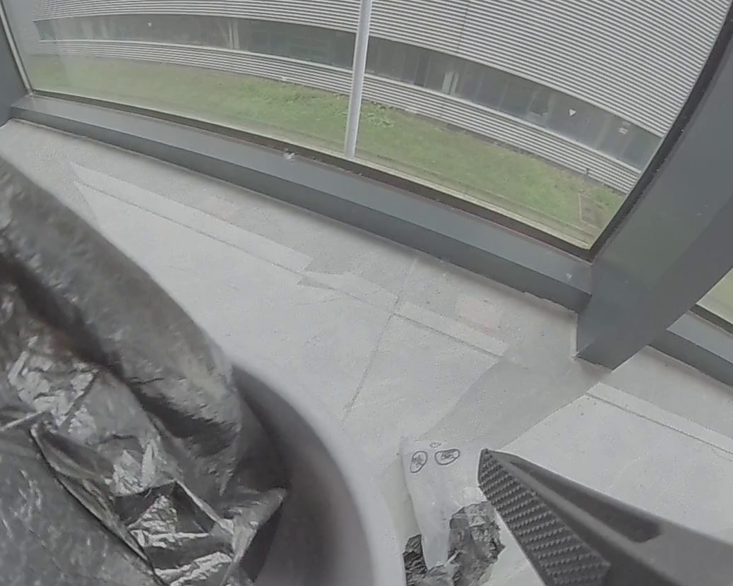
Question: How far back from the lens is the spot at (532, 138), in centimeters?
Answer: The depth is 46.2 cm.

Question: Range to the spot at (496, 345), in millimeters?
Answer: It's about 480 mm away.

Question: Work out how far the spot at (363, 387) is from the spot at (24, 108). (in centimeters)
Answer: About 109.1 cm.

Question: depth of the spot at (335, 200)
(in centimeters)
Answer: 54.9 cm from the camera.

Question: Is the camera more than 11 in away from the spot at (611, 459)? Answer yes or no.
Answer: yes

